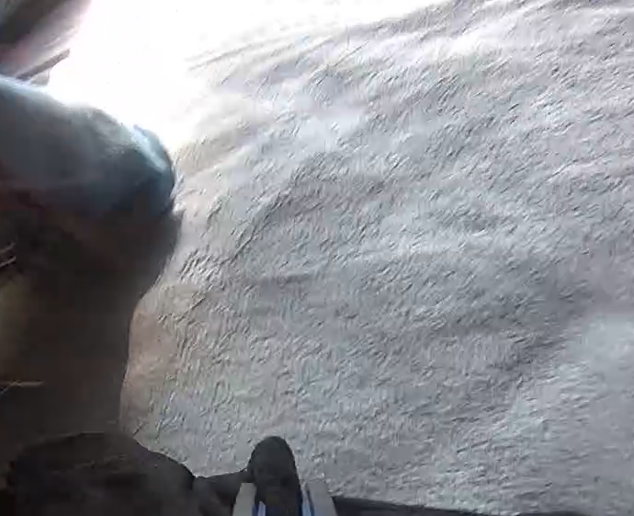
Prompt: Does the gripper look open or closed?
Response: Can't tell from this view

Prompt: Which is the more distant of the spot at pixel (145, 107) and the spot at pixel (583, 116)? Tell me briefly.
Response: The spot at pixel (145, 107) is further.

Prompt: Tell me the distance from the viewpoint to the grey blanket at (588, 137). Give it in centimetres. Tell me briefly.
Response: Roughly 28.4 cm.

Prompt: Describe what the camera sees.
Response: A large, wrinkled sheet of soft-looking fabric fills most of the view, with very bright light washing out the top left. A blurry, rounded shape with a dark, shadowed area beneath it is along the left side. Dark parts, one of them a rounded black piece, show along the bottom edge.

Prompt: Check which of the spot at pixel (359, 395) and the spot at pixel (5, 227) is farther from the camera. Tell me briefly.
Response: The spot at pixel (5, 227), it's more distant.

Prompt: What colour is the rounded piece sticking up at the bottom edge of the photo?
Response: Black

